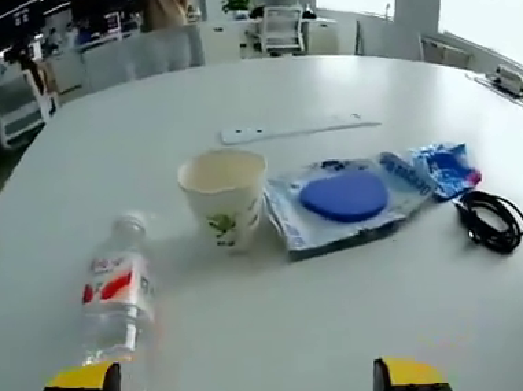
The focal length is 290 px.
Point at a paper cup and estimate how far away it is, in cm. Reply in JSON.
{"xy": [223, 195], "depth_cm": 21.5}
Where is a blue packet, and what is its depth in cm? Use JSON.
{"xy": [442, 168], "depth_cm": 33.9}
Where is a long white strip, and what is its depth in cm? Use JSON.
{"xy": [291, 128], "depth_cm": 44.9}
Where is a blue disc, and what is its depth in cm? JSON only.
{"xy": [342, 199], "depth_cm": 30.2}
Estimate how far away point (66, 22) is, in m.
2.20
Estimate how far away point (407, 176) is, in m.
0.32
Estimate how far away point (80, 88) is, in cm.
347.9
